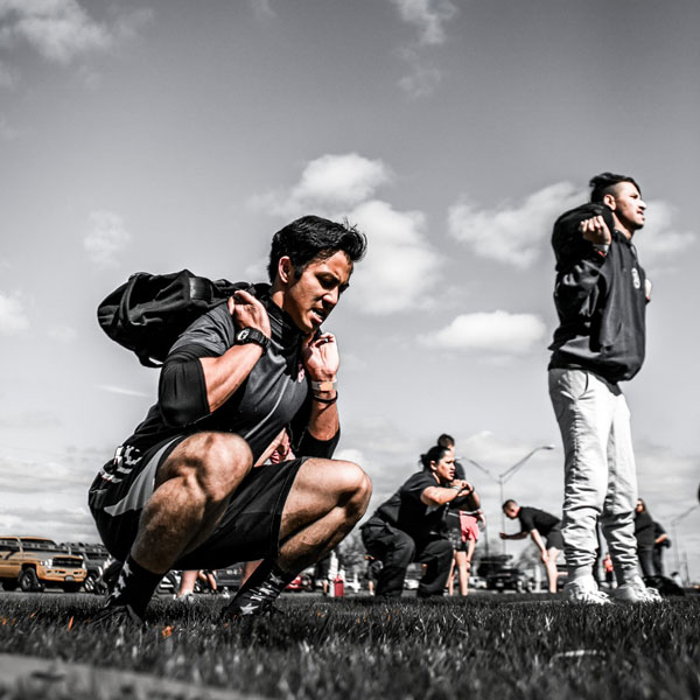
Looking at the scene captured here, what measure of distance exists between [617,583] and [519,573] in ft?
90.1

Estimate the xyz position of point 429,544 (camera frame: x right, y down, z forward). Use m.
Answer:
(0.89, 2.17, 8.42)

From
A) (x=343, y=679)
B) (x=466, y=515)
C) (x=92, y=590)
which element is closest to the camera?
(x=343, y=679)

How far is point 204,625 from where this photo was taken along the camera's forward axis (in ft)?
9.53

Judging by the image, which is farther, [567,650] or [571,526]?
[571,526]

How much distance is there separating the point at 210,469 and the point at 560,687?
1.65 metres

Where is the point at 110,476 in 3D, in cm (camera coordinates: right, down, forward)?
(-108, 57, 341)

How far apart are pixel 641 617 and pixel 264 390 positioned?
1.94 metres

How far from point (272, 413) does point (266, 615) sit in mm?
920

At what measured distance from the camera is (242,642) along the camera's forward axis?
2363mm

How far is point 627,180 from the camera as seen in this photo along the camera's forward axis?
20.3ft

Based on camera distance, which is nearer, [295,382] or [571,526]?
[295,382]

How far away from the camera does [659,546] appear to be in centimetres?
1565

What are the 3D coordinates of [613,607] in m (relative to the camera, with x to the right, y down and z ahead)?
(1.50, 1.47, 4.30)

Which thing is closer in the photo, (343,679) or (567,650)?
(343,679)

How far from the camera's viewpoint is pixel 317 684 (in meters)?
1.63

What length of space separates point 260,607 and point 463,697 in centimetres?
228

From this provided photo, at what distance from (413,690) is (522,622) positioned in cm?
169

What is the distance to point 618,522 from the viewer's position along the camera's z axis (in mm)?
5656

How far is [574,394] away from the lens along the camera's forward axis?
549 cm

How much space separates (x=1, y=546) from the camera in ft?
81.7

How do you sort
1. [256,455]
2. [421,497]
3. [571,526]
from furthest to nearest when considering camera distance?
[421,497], [571,526], [256,455]

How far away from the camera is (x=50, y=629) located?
7.77 ft
